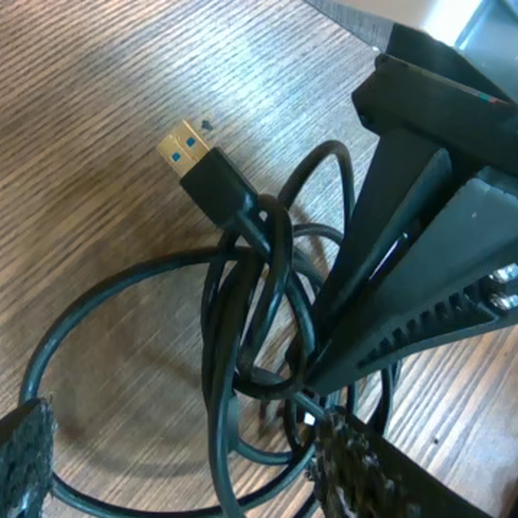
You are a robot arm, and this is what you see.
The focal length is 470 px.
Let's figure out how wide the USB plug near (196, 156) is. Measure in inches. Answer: around 0.6 inches
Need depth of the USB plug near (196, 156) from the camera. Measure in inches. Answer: around 5.3 inches
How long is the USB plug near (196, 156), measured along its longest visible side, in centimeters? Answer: around 3.5 centimeters
